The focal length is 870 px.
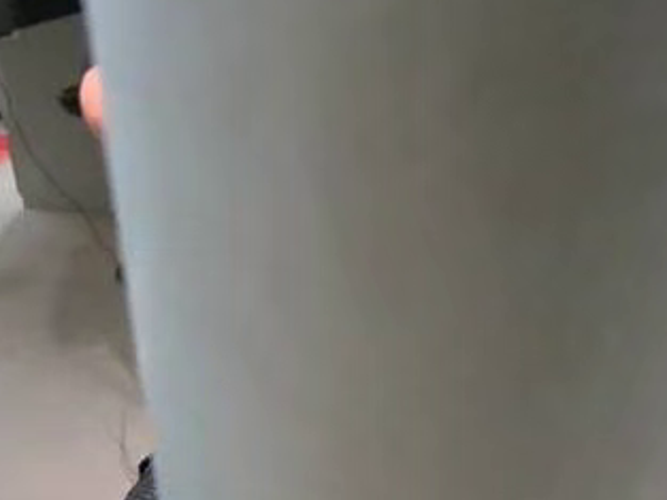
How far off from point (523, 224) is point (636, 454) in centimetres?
1.4

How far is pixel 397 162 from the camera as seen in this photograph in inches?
1.66

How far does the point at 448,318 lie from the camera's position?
0.145 feet

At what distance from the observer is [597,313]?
1.68 inches

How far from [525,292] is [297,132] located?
0.045ft

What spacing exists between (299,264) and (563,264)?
14mm

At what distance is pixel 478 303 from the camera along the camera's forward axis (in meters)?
0.043

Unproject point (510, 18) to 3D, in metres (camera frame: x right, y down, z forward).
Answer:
(0.008, -0.010, 0.039)

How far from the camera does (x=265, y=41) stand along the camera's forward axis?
43 millimetres

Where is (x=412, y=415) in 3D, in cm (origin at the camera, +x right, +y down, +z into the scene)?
(0.4, 0.9, 4.6)

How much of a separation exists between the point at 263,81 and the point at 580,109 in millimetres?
15

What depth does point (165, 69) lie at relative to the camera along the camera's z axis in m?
0.047

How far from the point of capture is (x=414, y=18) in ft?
0.132

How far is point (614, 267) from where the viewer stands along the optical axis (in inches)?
1.64

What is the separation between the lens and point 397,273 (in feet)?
0.145

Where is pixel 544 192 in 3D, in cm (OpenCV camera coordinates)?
(1.0, -0.3, 4.1)
